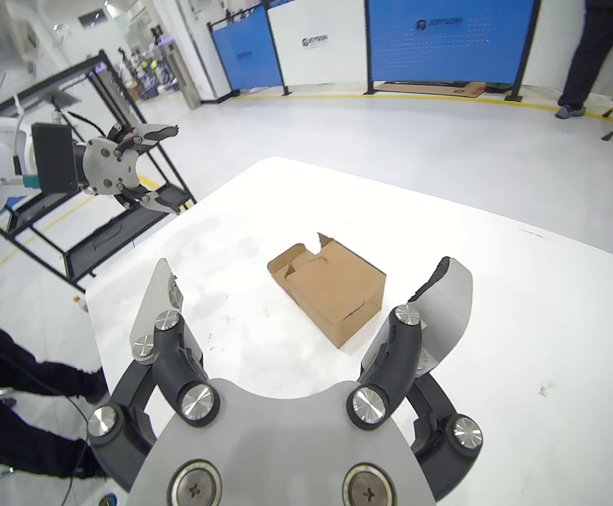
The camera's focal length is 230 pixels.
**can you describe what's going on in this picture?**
a two-fingered gripper is reaching over a white table with a small cardboard box on it. another gripper is off to the left near a black metal rack, and parts of people are visible at the edges. blue and white panels stand across the pale floor in the background.

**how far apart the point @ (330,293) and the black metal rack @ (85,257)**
~127.7 cm

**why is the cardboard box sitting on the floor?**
it's actually on the white table, not the floor.

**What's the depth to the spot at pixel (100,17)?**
That's 354.8 cm.

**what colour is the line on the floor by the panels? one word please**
yellow

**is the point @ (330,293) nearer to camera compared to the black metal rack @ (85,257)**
Yes.

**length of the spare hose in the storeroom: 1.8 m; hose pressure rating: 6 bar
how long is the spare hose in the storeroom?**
1.8 m

